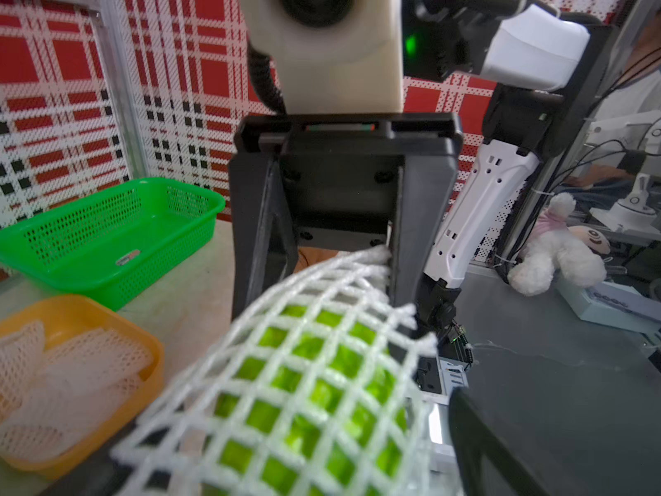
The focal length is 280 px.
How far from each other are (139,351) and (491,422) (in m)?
0.440

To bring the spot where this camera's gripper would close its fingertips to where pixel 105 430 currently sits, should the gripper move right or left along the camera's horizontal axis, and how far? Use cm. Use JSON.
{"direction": "left", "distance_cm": 24.2}

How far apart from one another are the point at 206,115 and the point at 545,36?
2.226 ft

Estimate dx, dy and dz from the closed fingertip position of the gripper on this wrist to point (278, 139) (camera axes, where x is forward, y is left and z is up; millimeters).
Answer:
(32, 19, 96)

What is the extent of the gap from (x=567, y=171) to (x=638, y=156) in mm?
106

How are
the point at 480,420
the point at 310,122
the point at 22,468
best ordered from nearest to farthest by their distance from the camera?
the point at 480,420 → the point at 310,122 → the point at 22,468

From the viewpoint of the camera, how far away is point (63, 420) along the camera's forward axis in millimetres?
294

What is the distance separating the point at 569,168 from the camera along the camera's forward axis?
2.027 ft

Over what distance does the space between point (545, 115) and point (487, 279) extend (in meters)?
0.456

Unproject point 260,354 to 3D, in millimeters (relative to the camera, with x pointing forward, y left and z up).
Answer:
(68, 17, -24)

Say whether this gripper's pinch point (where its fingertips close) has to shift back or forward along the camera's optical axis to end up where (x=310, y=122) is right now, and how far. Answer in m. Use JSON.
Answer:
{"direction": "forward", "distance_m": 0.026}

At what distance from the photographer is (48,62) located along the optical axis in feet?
1.709

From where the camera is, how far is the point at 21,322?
37.6 cm

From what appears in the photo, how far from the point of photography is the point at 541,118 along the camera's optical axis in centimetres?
34.8

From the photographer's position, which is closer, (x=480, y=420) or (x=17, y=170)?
(x=480, y=420)

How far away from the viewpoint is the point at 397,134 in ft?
0.380

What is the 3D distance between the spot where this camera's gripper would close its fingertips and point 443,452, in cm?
32.9

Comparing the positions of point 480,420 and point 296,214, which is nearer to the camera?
point 480,420

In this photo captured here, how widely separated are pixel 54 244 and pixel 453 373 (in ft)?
2.597

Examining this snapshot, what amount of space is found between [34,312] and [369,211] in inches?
20.95

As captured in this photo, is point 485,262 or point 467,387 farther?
point 485,262

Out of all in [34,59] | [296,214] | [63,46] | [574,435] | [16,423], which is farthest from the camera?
[63,46]

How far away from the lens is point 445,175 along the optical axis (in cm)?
10.3

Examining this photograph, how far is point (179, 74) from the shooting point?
648mm

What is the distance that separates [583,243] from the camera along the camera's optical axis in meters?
0.673

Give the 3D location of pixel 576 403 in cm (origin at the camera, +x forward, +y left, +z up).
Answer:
(47.6, -39.5, -23.6)

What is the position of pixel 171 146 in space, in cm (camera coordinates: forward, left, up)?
(74.5, 44.3, 26.2)
